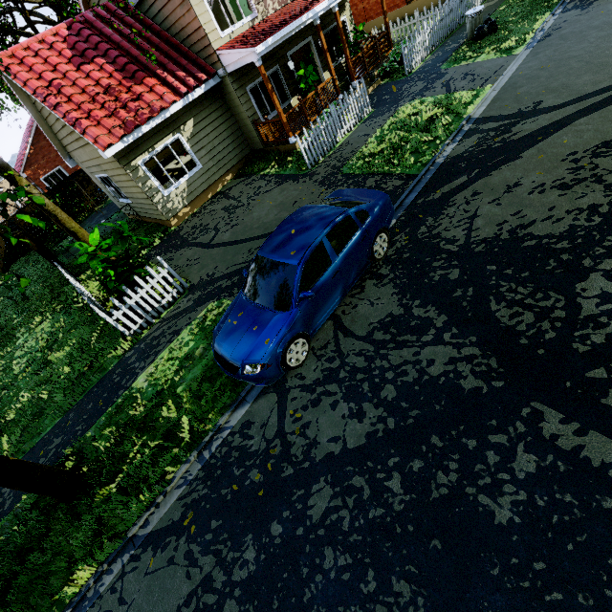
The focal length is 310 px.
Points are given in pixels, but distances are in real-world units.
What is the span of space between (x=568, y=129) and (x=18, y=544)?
13.2m

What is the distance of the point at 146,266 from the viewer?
7.78m

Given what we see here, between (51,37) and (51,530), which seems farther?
(51,37)

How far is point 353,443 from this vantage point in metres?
4.14

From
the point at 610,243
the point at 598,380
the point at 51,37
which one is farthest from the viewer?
the point at 51,37

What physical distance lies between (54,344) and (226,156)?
949 centimetres

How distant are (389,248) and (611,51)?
8.22 metres

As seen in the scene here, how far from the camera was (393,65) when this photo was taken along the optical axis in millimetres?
14539

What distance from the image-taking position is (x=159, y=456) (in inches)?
206

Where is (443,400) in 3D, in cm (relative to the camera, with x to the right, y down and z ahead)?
(180, 124, 402)

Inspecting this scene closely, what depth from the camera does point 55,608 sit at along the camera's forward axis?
4.36 metres

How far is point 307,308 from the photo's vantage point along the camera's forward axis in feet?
16.7

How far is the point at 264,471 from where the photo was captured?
4402 mm

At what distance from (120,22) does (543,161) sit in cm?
1489

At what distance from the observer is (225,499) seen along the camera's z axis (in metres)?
4.37

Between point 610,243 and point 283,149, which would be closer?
point 610,243

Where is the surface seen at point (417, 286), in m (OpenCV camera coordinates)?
(1.99, -0.35, 5.46)

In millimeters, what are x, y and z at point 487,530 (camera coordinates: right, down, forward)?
(1808, 2237, 3053)

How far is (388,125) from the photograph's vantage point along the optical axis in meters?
10.4

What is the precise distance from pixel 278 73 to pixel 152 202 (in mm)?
7522

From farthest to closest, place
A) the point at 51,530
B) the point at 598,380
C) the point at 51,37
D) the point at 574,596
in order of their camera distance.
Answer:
the point at 51,37 > the point at 51,530 > the point at 598,380 > the point at 574,596

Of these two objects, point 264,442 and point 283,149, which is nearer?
point 264,442

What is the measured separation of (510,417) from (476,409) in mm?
346
